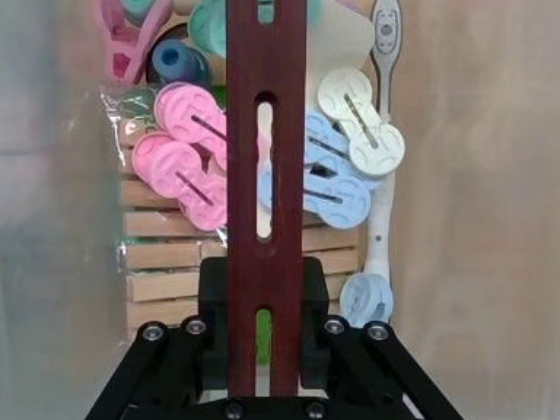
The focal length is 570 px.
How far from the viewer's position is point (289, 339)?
0.517ft

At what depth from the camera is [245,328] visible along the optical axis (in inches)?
6.13

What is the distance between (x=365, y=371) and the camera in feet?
0.48

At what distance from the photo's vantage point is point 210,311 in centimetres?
15.8

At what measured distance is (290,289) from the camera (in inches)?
6.11

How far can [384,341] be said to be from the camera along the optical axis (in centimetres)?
15.4

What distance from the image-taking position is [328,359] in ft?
0.51

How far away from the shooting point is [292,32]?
14.4cm
